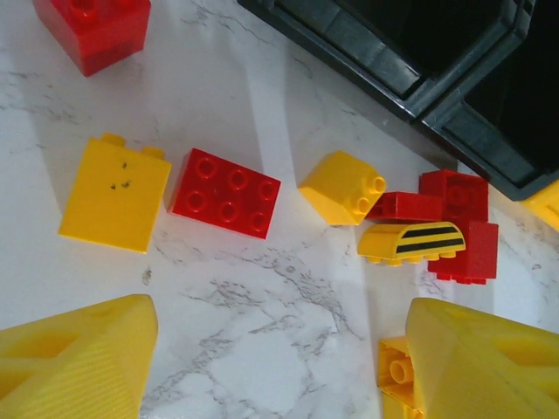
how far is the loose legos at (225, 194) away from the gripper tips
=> 7.9 centimetres.
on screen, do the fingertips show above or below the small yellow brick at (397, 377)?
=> Above.
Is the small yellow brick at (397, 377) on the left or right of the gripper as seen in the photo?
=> Right.
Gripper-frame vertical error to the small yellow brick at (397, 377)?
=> Down: 12.3 centimetres.
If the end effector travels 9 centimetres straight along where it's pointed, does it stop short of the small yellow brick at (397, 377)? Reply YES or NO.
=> NO.
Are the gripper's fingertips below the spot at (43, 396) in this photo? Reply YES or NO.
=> NO.
